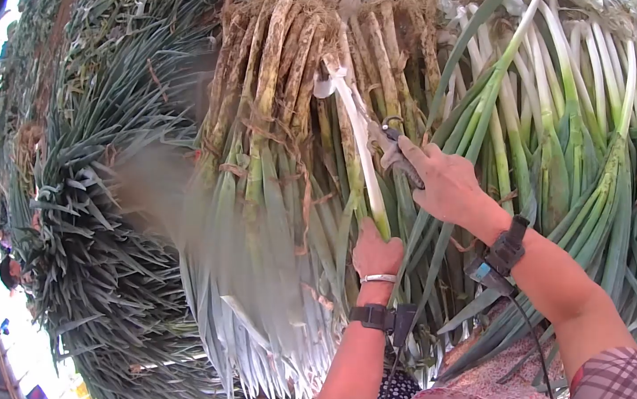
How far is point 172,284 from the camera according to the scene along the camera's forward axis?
0.922 m

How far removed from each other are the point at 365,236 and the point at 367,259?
0.038 m

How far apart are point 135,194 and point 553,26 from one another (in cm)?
124.3

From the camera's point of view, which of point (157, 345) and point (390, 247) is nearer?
point (390, 247)

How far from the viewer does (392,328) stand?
363mm

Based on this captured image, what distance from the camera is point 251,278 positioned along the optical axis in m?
0.502

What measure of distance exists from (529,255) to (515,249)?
1.9 centimetres

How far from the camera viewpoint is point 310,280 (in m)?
0.570

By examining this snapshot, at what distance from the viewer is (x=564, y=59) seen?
327 mm

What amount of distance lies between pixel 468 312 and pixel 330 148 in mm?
418

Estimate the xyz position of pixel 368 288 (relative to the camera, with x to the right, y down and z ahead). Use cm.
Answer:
(7.2, 13.2, 38.7)

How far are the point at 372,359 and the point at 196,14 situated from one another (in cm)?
142.8

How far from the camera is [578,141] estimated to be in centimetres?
32.1

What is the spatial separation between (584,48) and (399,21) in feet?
1.505

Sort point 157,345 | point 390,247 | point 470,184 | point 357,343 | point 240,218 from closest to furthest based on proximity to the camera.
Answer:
point 470,184
point 357,343
point 390,247
point 240,218
point 157,345

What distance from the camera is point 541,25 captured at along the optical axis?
0.370 m

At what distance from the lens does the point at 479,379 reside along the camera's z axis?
39.5cm

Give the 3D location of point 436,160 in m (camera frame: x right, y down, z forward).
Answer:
(0.147, -0.052, 0.322)

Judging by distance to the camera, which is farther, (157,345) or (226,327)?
(157,345)

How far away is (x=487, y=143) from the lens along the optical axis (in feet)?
1.498

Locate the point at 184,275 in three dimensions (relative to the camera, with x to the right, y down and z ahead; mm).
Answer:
(-296, 155, 527)

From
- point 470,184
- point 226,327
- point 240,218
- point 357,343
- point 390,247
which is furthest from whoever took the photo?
point 226,327

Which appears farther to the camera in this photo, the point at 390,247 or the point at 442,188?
the point at 390,247
